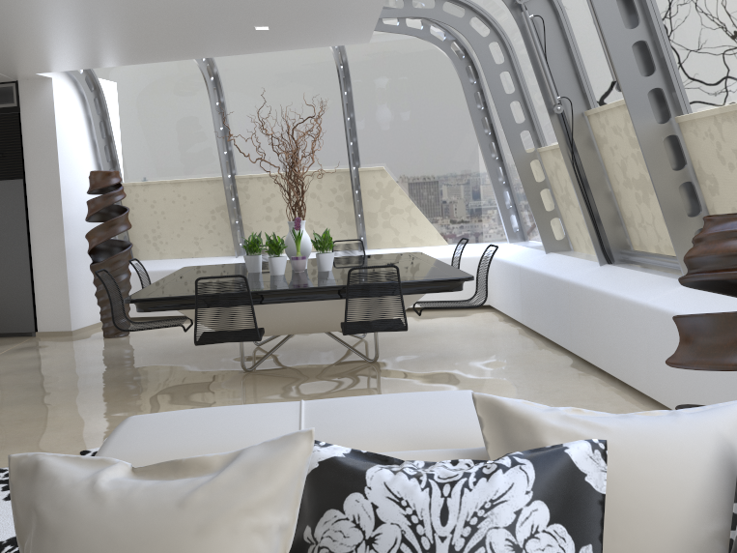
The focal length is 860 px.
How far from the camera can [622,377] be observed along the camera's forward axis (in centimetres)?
569

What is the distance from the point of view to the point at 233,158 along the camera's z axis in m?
10.4

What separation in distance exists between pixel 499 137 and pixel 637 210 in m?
3.65

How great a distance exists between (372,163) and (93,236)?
3292 mm

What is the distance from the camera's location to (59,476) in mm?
1550

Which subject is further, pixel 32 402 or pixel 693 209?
pixel 32 402

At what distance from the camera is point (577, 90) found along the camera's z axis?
21.3ft

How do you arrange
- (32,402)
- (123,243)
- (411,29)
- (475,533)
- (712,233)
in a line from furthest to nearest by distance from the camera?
(123,243), (411,29), (32,402), (712,233), (475,533)

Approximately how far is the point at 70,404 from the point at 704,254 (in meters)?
4.80

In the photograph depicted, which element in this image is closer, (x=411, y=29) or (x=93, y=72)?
(x=411, y=29)

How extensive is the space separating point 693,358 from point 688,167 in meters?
2.54

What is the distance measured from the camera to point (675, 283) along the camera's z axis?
534 cm

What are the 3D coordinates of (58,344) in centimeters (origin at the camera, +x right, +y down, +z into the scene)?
(-329, 72, 913)

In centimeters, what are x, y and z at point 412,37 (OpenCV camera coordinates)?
(49, -264, 936)

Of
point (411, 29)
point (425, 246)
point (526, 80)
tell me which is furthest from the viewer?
point (425, 246)

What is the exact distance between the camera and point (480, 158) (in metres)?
9.96

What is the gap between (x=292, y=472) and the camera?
1.48m

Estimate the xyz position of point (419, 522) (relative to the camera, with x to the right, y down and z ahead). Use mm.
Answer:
(83, 400, 1413)

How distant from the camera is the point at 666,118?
5174 millimetres

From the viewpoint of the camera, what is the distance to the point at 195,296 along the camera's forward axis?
563 centimetres

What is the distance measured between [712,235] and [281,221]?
8019mm

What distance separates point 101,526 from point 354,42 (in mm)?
7472

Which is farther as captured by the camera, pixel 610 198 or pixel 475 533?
pixel 610 198
